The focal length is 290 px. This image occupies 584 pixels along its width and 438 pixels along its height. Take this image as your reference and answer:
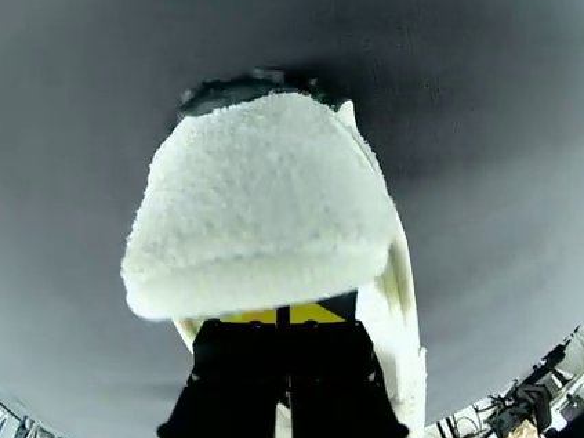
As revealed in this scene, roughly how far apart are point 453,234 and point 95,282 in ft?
0.83

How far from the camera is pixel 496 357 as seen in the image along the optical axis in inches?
11.65

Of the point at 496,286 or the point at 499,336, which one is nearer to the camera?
the point at 496,286

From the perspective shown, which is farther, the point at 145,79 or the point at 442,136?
the point at 442,136

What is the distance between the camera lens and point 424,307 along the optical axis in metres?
0.21

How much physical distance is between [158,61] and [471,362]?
0.42 m

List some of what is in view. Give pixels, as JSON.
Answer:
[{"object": "fuzzy tongue", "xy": [256, 196]}]

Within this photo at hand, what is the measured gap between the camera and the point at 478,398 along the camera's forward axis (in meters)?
0.37

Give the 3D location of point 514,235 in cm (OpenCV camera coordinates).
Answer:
(18.7, 2.0, 19.2)

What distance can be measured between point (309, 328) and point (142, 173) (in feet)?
0.38

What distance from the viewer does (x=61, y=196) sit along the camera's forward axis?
13.8 cm

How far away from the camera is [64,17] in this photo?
9.1cm

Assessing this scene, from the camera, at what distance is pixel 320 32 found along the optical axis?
0.382 ft

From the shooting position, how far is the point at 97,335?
19.5 centimetres

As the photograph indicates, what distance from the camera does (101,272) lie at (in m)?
0.17

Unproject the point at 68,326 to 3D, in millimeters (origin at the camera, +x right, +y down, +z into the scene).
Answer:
(-198, 105, 191)

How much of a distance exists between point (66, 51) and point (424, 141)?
20.7 centimetres

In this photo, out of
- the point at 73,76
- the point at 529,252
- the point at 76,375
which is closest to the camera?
the point at 73,76
